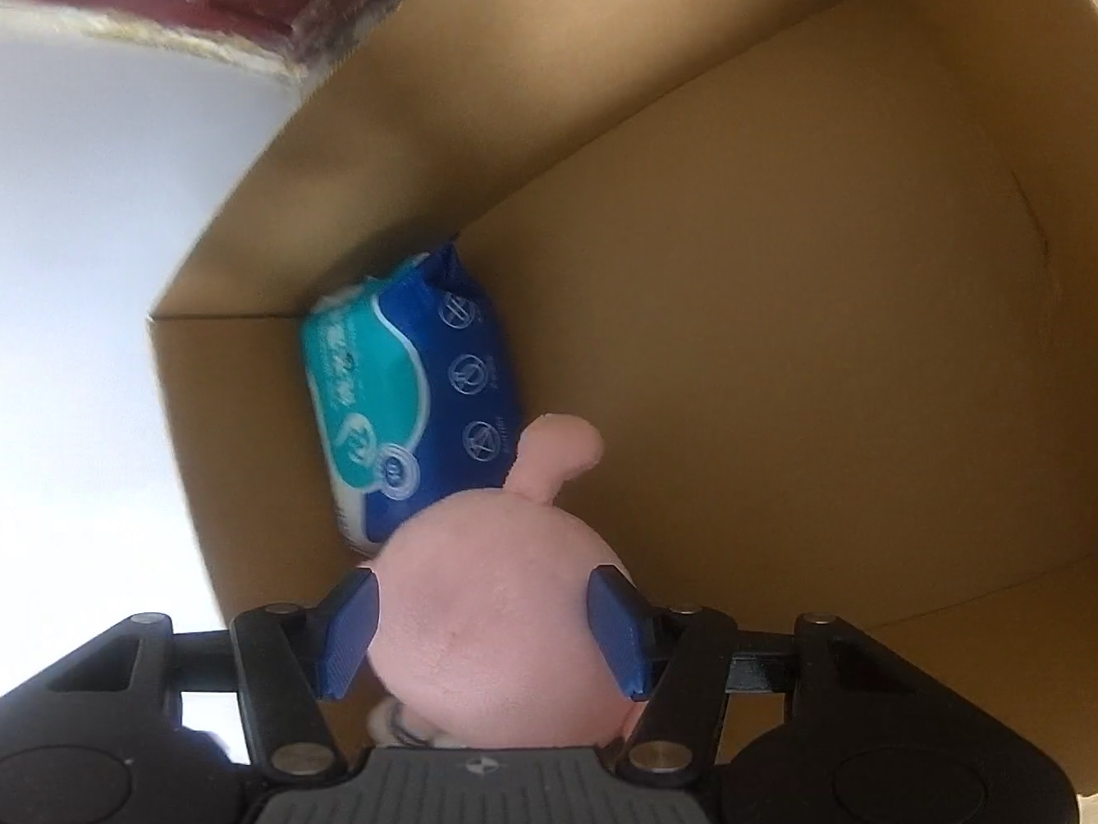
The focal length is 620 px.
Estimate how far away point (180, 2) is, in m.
0.685
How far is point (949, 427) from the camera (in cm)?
15.1
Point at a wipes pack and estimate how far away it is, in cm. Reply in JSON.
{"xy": [407, 369], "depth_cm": 21.8}
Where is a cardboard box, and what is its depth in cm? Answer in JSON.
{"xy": [785, 166], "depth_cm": 17.0}
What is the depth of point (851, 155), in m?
0.155
